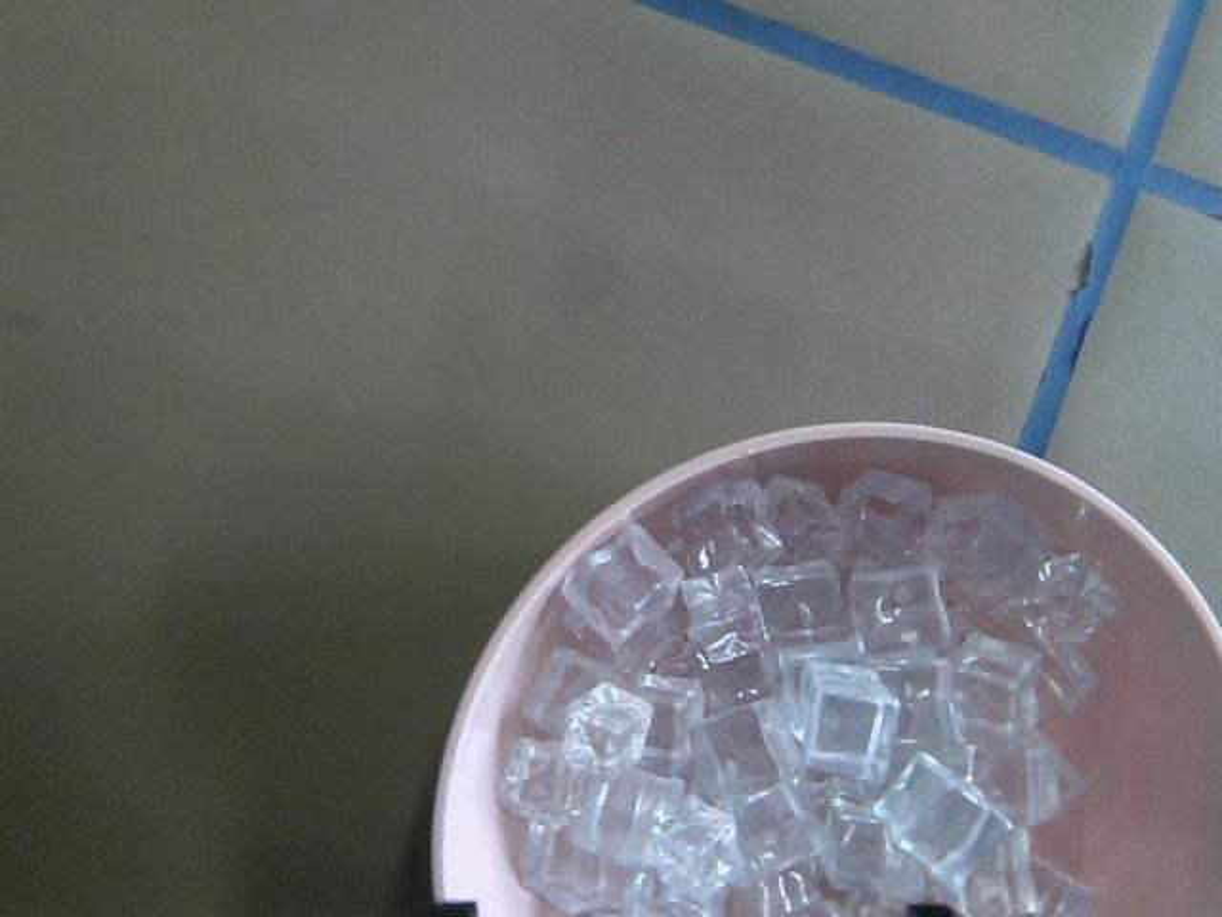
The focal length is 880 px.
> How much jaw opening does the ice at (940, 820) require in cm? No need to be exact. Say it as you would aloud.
three centimetres
